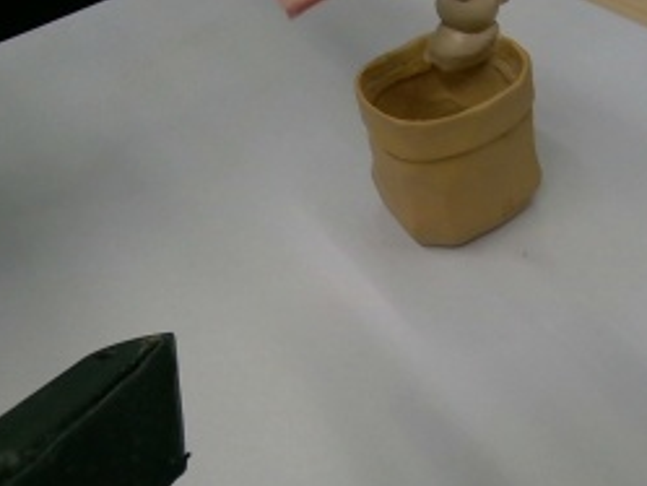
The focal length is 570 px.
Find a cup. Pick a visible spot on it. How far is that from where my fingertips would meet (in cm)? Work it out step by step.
Where the fingertips would meet: at (443, 342), depth ~ 11.2 cm
Cup: at (450, 141), depth ~ 23.4 cm
Forward = object depth - fingertip depth = 23.4 - 11.2 = 12.2 cm
Right of the fingertips ~ 1.3 cm
Down from the fingertips ~ -7.6 cm
Distance = sqrt(forward**2 + right**2 + down**2) = sqrt(12.2**2 + 1.3**2 + (-7.6)**2) = 14.4 cm
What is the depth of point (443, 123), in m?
0.226
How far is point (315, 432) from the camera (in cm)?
24.1
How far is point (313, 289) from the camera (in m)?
0.284
